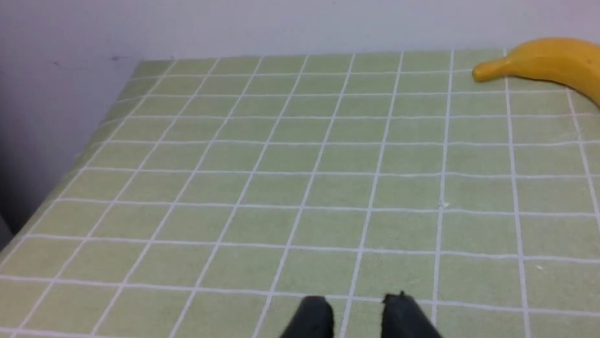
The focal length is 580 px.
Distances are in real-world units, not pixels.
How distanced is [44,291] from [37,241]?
0.181ft

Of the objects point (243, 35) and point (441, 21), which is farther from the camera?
point (243, 35)

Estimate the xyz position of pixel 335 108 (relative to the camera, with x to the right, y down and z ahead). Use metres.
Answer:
(0.031, -0.051, 0.501)

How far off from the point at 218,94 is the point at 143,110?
0.226 ft

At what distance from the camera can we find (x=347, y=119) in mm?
484

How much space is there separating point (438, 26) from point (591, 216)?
27.0cm

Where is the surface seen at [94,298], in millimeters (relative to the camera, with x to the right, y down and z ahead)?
(-121, 77, 354)

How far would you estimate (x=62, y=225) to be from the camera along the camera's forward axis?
42.1 cm

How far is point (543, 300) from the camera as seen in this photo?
29.9 cm

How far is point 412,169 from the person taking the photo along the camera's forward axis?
0.41 meters

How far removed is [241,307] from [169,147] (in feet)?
0.66

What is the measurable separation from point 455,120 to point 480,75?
2.68 inches

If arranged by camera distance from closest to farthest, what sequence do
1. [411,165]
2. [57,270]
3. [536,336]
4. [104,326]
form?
[536,336] → [104,326] → [57,270] → [411,165]

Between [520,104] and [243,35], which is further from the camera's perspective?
[243,35]

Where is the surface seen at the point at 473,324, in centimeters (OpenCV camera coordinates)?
(9.0, 8.0, 29.4)

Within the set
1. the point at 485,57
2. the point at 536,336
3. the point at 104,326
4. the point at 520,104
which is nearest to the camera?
the point at 536,336

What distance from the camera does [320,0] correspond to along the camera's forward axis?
1.848 ft

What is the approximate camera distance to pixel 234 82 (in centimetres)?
57.1

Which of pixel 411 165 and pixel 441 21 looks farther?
pixel 441 21

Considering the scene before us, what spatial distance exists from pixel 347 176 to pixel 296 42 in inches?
8.76

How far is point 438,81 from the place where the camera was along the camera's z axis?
0.51 meters

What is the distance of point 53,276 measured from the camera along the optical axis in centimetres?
37.6

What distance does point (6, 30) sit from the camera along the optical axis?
0.66 meters
